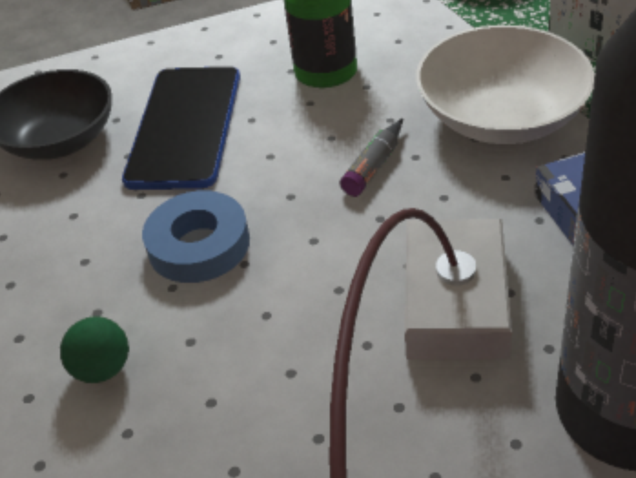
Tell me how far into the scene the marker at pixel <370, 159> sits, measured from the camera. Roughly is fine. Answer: 0.68 m
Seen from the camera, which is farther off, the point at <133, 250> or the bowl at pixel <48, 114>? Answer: the bowl at pixel <48, 114>
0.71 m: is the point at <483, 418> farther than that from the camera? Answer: nope
